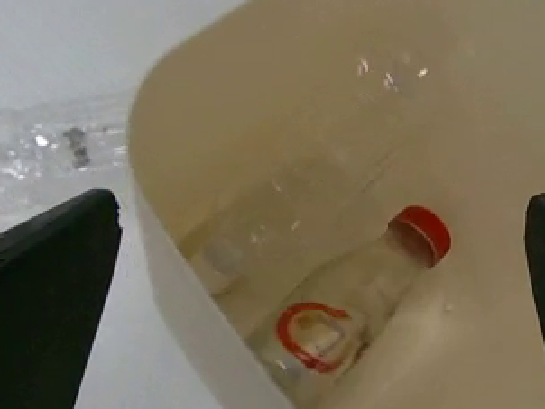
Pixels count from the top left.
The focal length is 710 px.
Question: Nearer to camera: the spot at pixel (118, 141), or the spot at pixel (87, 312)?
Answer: spot at pixel (87, 312)

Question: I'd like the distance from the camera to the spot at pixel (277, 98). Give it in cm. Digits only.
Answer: 34.9

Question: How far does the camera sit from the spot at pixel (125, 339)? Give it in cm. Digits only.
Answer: 48.0

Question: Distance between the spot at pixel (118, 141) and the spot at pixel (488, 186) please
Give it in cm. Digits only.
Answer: 26.1

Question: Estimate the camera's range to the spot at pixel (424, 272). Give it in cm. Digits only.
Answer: 45.2

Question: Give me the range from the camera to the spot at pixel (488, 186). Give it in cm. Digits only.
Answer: 40.0

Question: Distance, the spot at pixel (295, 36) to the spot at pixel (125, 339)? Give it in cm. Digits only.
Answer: 25.6

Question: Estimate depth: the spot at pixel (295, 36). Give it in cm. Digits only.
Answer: 30.8

